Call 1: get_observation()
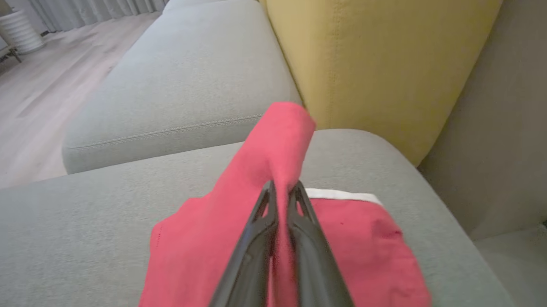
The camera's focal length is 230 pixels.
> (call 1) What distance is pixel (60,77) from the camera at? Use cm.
Somewhere near 172.5 cm.
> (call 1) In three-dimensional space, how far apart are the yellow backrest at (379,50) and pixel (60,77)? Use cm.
approx 223.1 cm
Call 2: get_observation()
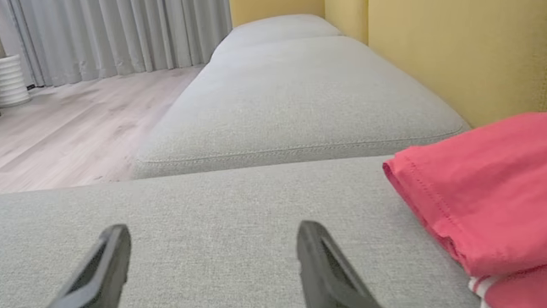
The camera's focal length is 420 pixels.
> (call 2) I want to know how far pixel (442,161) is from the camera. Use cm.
Maybe 31.2 cm.
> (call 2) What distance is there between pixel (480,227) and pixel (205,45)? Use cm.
Close to 359.6 cm.
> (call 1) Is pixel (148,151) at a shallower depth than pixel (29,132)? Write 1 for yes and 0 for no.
1
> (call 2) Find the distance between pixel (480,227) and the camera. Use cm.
Roughly 26.5 cm.
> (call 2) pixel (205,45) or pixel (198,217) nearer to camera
Pixel (198,217) is closer to the camera.
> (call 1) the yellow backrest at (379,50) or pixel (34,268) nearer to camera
pixel (34,268)
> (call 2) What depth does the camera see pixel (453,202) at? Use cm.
Approximately 29.4 cm.
